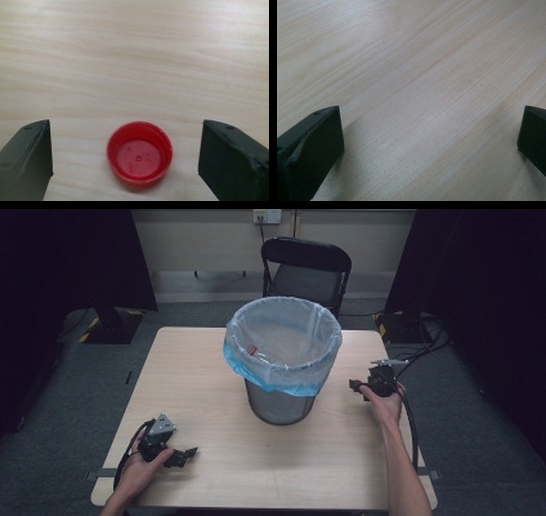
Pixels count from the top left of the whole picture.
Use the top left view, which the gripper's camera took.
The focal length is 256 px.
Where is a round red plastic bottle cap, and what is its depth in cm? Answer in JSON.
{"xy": [140, 153], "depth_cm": 13.8}
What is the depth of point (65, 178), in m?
0.138
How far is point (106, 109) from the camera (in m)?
0.157
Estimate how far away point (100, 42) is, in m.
0.186
